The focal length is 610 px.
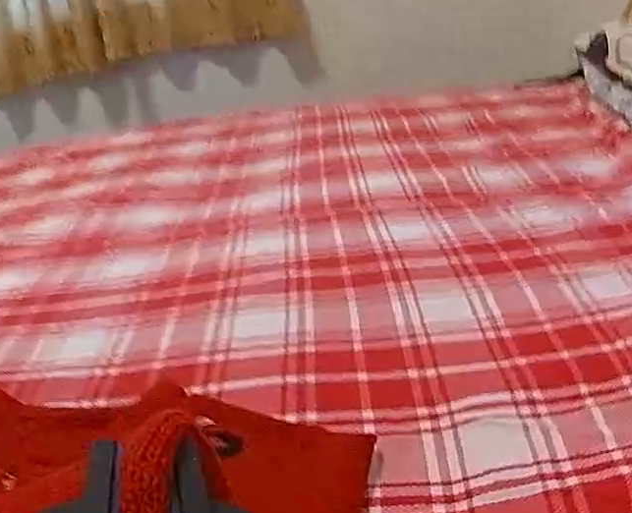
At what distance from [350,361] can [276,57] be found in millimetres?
1774

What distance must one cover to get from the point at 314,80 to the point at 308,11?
0.245 metres

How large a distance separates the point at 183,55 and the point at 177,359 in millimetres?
1780

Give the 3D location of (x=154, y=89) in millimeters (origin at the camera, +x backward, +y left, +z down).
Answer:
(-2083, 559, -611)

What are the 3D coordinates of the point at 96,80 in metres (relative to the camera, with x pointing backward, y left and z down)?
(-2.053, 0.772, -0.663)

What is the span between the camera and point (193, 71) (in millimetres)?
2061

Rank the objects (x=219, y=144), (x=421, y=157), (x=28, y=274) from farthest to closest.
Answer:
1. (x=219, y=144)
2. (x=421, y=157)
3. (x=28, y=274)

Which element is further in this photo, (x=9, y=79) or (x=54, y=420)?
(x=9, y=79)

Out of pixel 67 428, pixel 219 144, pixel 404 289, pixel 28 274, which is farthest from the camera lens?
pixel 219 144

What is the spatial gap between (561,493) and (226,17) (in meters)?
1.914

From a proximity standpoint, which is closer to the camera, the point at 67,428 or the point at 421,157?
the point at 67,428

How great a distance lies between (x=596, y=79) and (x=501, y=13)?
98.1 centimetres

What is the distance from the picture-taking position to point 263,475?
0.351 meters

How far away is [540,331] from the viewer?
476 mm

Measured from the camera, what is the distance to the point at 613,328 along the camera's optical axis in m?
0.464

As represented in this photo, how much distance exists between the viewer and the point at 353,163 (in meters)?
0.903

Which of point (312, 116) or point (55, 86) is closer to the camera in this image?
point (312, 116)

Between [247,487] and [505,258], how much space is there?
1.188ft

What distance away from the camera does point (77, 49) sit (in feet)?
6.337

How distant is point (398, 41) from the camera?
2.027 metres

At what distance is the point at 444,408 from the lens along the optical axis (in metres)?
0.407

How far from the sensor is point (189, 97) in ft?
6.890

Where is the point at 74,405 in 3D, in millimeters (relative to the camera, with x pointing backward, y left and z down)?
(-437, 187, 118)
